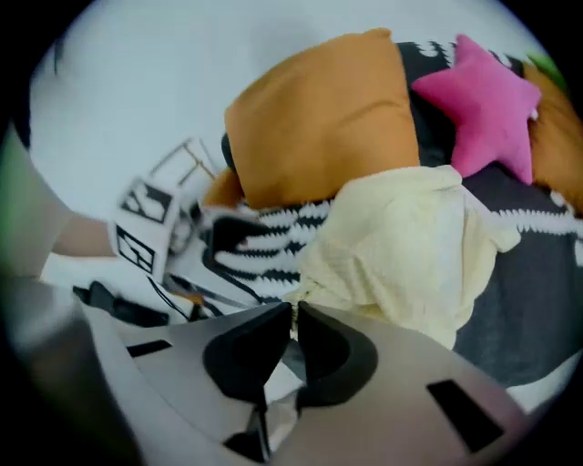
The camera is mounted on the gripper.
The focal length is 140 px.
Q1. Tell me the distance from the viewpoint to the shorts @ (410, 245). Reply in plain English.
A1. The distance from the camera to the shorts @ (410, 245) is 15.6 centimeters.

Q2. What's nearer the camera in this picture, point (219, 212) or point (200, 142)? Reply in plain English.
A2. Of the two, point (219, 212) and point (200, 142), the one nearest the camera is point (219, 212).

Q3. I'm trying to figure out how much farther back point (312, 169) is than point (397, 238). Any idea? Reply in plain English.
A3. With point (397, 238) set to zero depth, point (312, 169) sits at 10.1 centimeters.

Q4. From where this photo was taken, how far away is point (366, 131)? Reply in plain English.
A4. Along the camera's viewing axis, point (366, 131) is 18.4 centimeters out.

Q5. Checking: how far is point (226, 177) from my camera right now? Reply in plain English.
A5. From the lens, point (226, 177) is about 57.4 centimeters away.

Q6. What depth would a depth sensor at the camera report for point (327, 118)? Reply in plain English.
A6. Point (327, 118) is at a depth of 19.9 centimeters.

